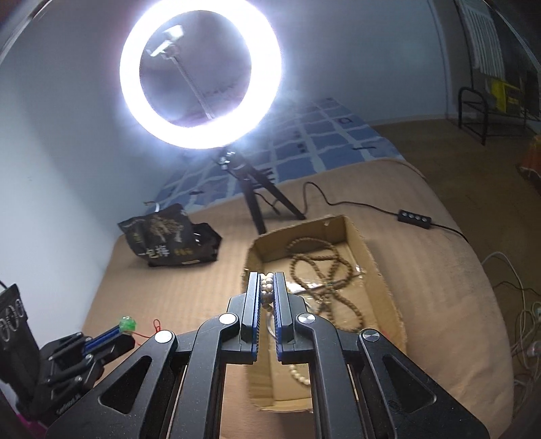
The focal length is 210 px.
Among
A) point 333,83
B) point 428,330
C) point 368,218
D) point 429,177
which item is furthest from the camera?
point 333,83

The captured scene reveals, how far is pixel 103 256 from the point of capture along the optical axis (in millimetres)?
572

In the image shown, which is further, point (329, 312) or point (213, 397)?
point (329, 312)

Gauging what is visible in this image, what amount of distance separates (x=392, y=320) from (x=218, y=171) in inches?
29.92

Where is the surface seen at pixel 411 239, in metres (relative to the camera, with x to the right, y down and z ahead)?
(0.250, 0.026, 0.295)

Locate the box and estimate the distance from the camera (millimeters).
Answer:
(362, 258), 275 millimeters

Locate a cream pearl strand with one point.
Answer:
[267,290]

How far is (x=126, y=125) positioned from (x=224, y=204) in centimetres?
69.9

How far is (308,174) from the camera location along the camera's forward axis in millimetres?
563

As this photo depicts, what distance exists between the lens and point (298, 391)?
0.196 metres

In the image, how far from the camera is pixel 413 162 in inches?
36.70

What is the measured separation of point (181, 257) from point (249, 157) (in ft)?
1.694

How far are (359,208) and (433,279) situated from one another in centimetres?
20.8

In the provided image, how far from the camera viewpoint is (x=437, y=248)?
0.261 metres

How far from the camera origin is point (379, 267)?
0.947 ft

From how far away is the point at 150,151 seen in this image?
0.901m

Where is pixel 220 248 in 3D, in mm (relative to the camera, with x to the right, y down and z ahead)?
(-101, 52, 451)

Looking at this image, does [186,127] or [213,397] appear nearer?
[213,397]

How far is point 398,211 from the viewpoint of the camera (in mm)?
345
